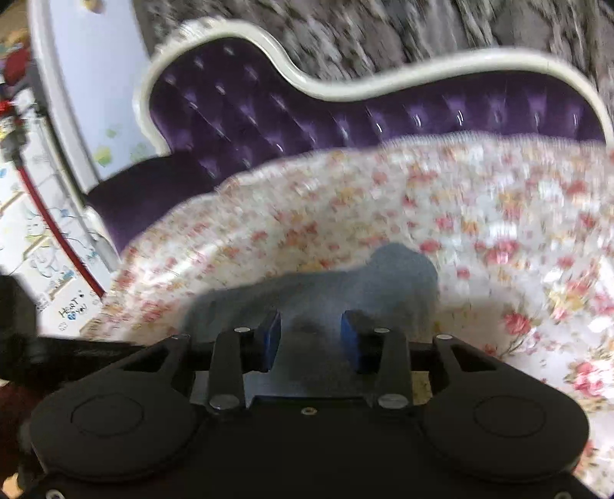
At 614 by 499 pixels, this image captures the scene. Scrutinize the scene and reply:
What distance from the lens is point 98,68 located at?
0.602 meters

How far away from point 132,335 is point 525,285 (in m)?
0.387

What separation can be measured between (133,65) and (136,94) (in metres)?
0.211

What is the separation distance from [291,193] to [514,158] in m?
0.398

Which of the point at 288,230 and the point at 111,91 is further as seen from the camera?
the point at 111,91

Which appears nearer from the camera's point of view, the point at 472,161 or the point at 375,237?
the point at 375,237

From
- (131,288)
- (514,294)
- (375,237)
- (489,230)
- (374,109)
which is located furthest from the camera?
(374,109)

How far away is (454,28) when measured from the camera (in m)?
0.408

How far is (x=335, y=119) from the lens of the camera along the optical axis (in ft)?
2.128

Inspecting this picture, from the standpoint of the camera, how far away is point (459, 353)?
77mm

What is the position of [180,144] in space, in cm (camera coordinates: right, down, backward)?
(-37.0, -30.7, -71.4)

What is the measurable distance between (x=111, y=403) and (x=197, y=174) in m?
0.781

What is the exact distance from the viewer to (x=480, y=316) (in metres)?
0.172

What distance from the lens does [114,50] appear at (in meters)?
0.621

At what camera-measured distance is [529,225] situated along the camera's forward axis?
23.1 centimetres

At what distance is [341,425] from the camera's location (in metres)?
0.051

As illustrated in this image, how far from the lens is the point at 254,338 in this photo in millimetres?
97

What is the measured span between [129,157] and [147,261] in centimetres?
53.0

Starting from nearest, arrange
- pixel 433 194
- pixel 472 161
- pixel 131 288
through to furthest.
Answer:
pixel 433 194 → pixel 472 161 → pixel 131 288

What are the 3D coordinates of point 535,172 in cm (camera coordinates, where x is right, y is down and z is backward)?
(33.3, -11.8, -31.5)

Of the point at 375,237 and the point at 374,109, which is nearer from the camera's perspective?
the point at 375,237

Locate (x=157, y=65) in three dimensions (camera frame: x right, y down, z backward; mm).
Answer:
(-461, -560, -635)

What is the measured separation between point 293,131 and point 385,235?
0.507m
